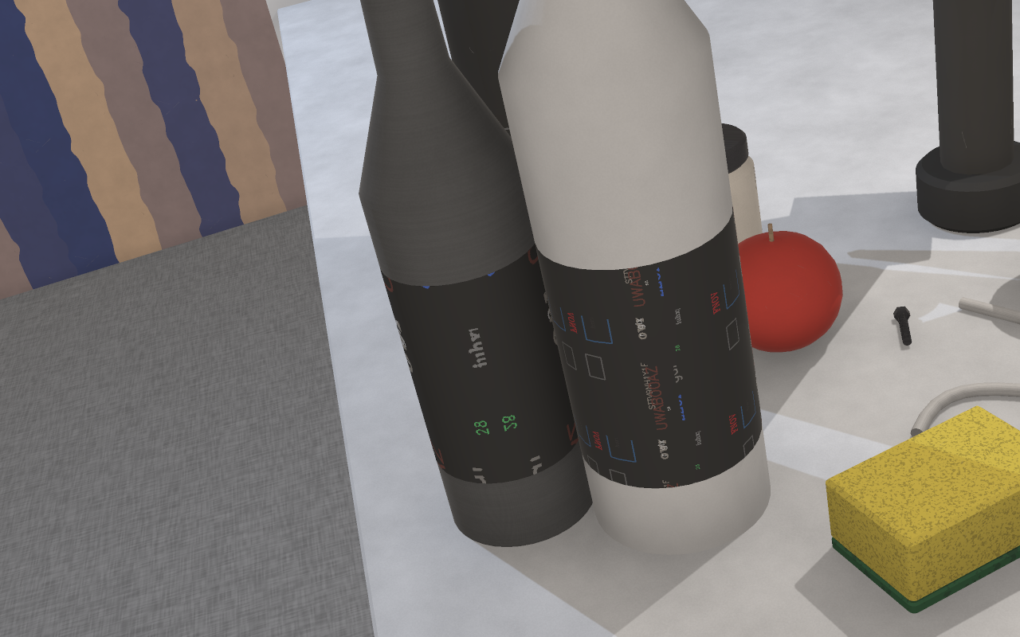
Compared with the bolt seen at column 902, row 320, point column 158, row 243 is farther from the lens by 270.1 cm.
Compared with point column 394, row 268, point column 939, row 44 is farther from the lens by 20.1 cm.
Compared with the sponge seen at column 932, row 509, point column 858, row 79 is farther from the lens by 51.9 cm.
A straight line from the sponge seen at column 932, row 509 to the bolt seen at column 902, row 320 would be 20.8 cm long.
